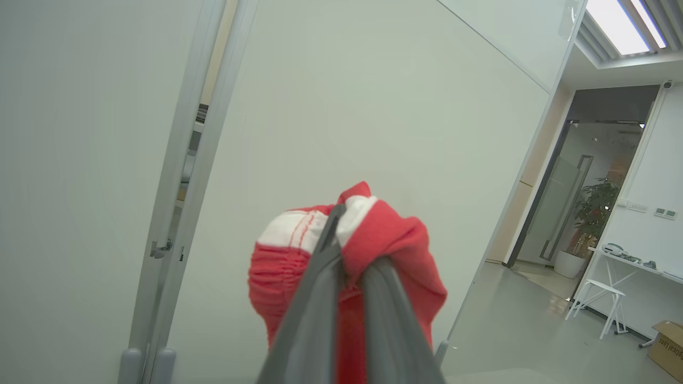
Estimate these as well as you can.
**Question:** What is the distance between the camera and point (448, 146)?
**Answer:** 30.9 inches.

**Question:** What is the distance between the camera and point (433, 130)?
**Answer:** 29.4 inches.

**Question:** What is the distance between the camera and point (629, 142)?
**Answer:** 141.8 inches.

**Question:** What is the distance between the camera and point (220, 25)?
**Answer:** 19.6 inches.

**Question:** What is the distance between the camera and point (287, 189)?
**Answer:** 24.7 inches.

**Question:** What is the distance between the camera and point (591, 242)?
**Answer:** 150.8 inches.

